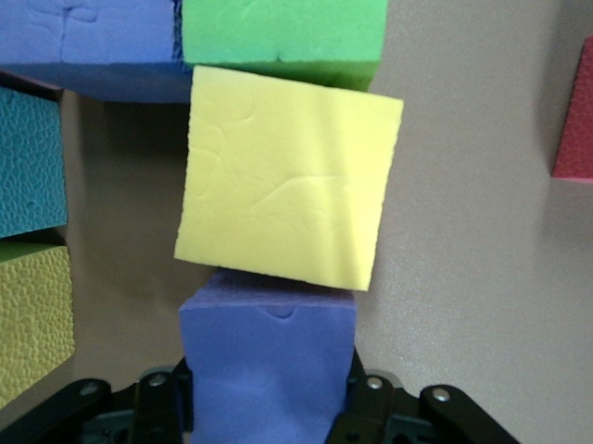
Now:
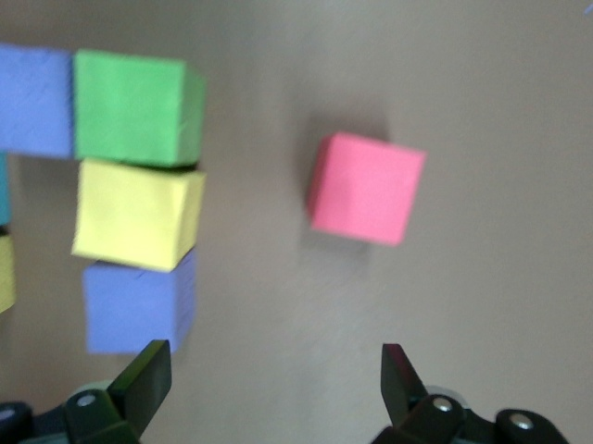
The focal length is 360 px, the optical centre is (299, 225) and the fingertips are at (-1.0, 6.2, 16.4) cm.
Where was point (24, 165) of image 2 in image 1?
[85, 124]
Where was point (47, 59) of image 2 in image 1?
out of view
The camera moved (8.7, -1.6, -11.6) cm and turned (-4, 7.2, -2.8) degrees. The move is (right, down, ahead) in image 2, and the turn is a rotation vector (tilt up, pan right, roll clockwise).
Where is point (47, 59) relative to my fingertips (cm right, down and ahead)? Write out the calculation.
In image 1: out of view, so can't triangulate
Depth ≈ 19.9 cm
Right of the camera ≈ -14.1 cm
Down from the camera ≈ -9.3 cm
From the fingertips = (right, down, depth) - fingertips = (-14.1, -9.3, 19.9) - (-1.0, 6.2, 16.4) = (-13.1, -15.5, 3.5) cm
If I closed now, would that point be between the fingertips? no
